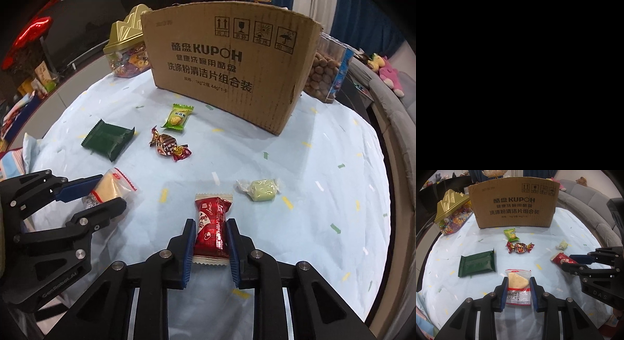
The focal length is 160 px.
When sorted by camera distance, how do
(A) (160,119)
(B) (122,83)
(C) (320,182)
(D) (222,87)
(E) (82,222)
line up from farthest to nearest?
(B) (122,83), (A) (160,119), (D) (222,87), (C) (320,182), (E) (82,222)

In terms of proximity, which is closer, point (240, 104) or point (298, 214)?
point (298, 214)

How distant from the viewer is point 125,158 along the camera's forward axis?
0.573 ft

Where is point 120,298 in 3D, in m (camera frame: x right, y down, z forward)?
(-0.036, 0.047, 0.043)

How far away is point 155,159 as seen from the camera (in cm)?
17.2

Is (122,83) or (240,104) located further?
(122,83)

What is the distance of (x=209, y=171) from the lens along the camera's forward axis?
163 mm

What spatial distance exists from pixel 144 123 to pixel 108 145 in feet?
0.20

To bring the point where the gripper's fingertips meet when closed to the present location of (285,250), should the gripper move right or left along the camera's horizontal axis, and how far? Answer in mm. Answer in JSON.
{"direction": "right", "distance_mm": 66}

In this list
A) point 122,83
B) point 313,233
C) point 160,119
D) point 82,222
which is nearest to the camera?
point 82,222

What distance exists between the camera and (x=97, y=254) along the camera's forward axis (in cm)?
12.1

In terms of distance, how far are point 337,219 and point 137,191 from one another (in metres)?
0.22

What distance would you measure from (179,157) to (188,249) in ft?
0.36

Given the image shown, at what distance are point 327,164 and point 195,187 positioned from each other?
16.5cm

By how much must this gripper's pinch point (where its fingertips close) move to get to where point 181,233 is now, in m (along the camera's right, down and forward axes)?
(-0.026, 0.010, 0.004)

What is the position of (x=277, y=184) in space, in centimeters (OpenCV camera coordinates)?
(6.8, 0.4, 15.3)

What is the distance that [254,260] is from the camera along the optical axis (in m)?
0.07

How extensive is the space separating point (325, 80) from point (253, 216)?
0.940 ft

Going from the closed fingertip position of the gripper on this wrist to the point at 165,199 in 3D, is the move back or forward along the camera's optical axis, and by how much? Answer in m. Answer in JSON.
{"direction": "forward", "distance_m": 0.020}

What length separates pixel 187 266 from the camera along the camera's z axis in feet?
0.24

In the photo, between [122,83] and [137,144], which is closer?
[137,144]

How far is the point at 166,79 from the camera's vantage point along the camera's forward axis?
218mm

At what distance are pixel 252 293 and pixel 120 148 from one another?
0.21 m

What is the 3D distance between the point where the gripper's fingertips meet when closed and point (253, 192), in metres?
0.05

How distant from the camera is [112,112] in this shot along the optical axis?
224mm

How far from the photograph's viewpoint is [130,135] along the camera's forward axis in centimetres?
18.4

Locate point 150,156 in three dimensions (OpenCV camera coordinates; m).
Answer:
(-0.069, -0.027, 0.175)
